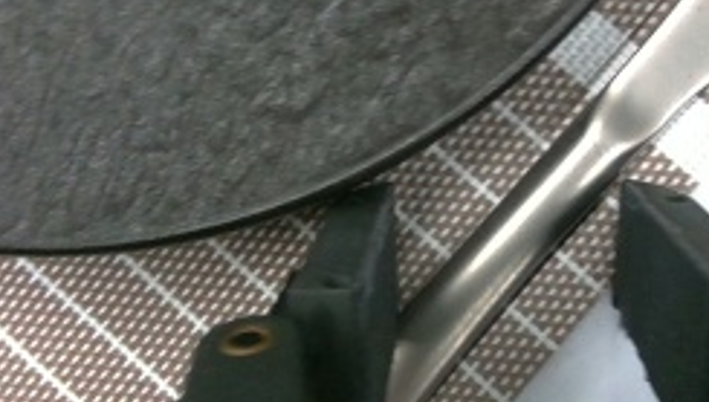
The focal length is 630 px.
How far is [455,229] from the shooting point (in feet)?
0.356

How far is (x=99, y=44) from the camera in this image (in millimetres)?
104

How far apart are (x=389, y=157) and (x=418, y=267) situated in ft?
0.094

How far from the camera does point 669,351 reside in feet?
0.236

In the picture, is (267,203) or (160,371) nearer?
(267,203)

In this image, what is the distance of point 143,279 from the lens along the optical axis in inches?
4.73

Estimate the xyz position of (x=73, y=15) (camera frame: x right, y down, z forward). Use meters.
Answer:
(-0.043, -0.029, 0.105)

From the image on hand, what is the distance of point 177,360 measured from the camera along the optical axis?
0.392 feet

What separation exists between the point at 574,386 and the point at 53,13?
0.344ft

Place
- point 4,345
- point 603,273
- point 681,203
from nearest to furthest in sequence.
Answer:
point 681,203 → point 603,273 → point 4,345

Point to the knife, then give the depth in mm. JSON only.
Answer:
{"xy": [597, 157], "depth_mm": 85}

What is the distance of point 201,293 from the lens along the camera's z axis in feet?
0.387

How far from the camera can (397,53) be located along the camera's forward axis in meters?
0.091

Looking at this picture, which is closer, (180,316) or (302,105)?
(302,105)

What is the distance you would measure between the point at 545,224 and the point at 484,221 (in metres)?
0.014

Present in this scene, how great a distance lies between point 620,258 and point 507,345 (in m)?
0.029

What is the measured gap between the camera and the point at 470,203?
0.354 feet

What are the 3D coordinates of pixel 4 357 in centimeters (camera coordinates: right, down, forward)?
(-6.3, 2.8, 12.6)
